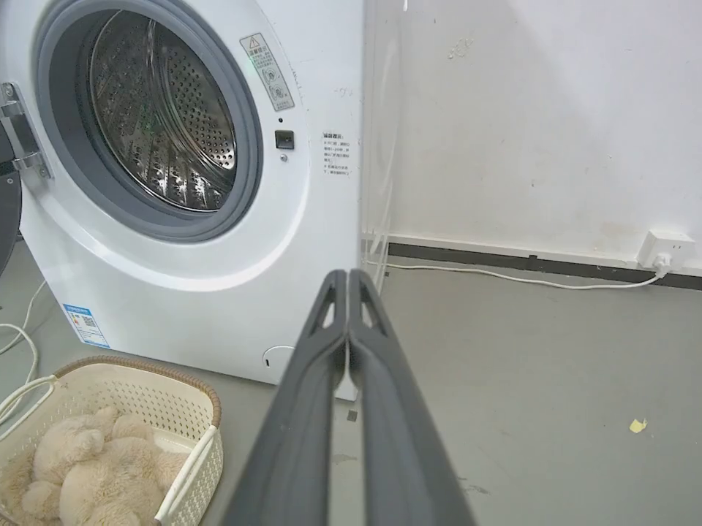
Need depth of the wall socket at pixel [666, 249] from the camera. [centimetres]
Looks like 87.0 centimetres.
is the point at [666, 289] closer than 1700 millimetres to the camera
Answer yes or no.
yes
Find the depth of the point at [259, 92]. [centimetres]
Roughly 40.0 centimetres from the viewpoint.
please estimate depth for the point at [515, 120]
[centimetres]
82.3 centimetres, roughly.
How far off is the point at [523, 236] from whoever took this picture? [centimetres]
96.2 centimetres.
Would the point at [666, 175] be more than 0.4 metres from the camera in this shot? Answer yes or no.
yes
